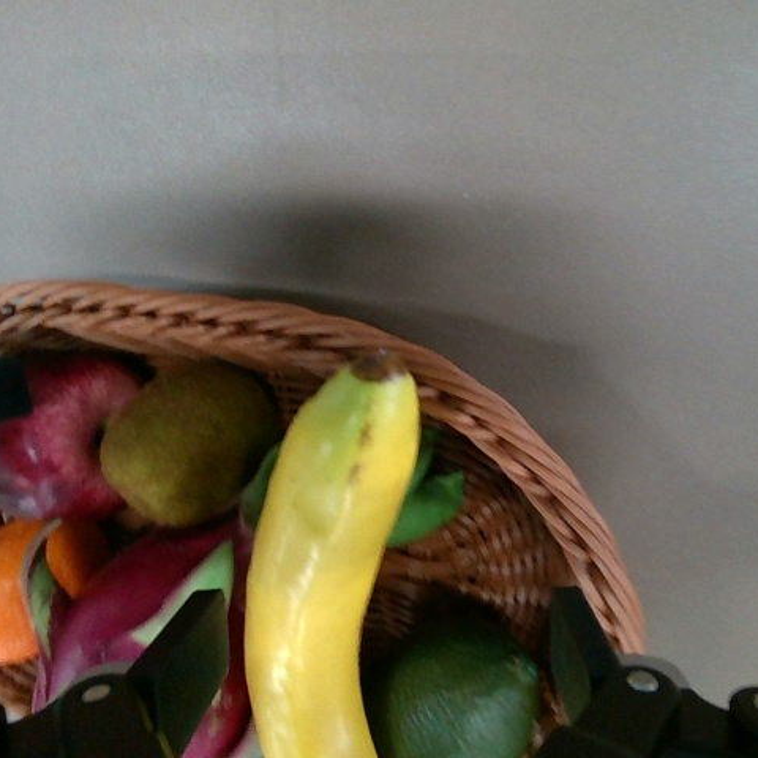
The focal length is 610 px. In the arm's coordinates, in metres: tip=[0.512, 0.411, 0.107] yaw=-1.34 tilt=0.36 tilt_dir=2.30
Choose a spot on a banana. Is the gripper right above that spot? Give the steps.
Banana: at (327, 561)
Going straight down, the gripper lands at: (459, 484)
Gap right in the image: about -0.023 m
Gap up in the image: about 0.002 m
Image right, in the arm's axes = (cos(yaw), sin(yaw)) = (cos(-1.34), sin(-1.34)) = (0.229, -0.973)
Image up, in the arm's axes = (-sin(yaw), cos(yaw)) = (0.973, 0.229)
Move = gap right * image right + gap up * image up = -0.023 * (0.229, -0.973) + 0.002 * (0.973, 0.229) = (-0.003, 0.023) m
New position = tip + move = (0.512, 0.411) + (-0.003, 0.023) = (0.509, 0.434) m
Distance to move = sqrt((-0.003)^2 + 0.023^2) = 0.023 m
Lined up (within 0.02 m)? 0.023 >= 0.02, so no
